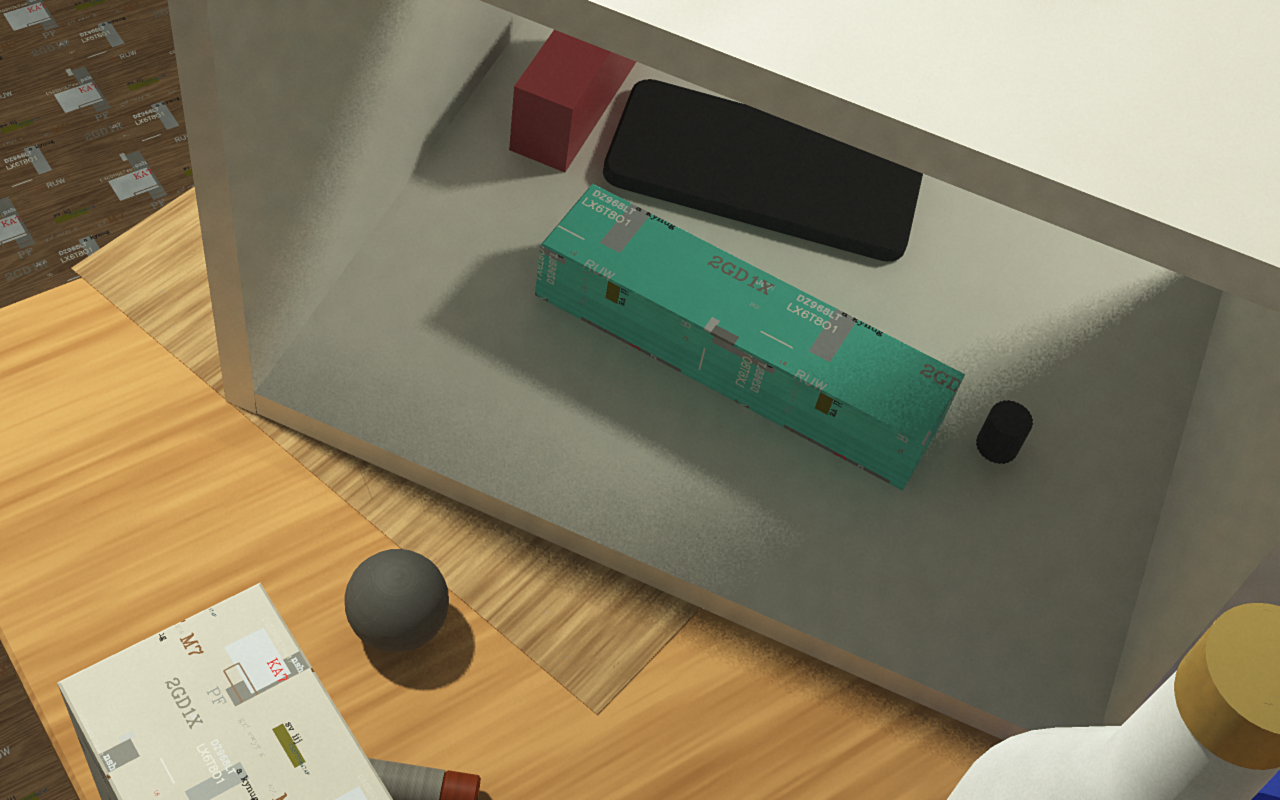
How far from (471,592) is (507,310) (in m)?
0.134

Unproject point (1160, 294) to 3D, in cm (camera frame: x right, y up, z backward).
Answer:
(24.6, 5.0, -78.3)

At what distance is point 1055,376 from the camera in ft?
2.449

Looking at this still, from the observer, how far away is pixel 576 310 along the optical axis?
729mm

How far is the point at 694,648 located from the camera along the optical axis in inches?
26.12

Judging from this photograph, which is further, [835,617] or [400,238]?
[400,238]

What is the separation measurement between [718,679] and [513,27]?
35.3cm

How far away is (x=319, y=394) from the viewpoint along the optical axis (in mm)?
693

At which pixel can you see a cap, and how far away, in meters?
(1004, 431), 0.698 meters

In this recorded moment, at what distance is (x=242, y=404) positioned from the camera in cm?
70.0

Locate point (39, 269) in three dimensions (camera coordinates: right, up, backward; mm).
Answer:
(-673, 146, -1859)

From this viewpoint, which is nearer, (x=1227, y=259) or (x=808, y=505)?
(x=1227, y=259)

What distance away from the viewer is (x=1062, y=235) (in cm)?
79.7

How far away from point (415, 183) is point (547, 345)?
109mm

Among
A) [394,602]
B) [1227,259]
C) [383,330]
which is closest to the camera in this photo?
[1227,259]

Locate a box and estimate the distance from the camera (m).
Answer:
(747, 335), 0.693 m

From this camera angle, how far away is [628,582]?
676 millimetres

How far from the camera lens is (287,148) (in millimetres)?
622

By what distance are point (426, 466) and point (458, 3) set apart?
211 mm
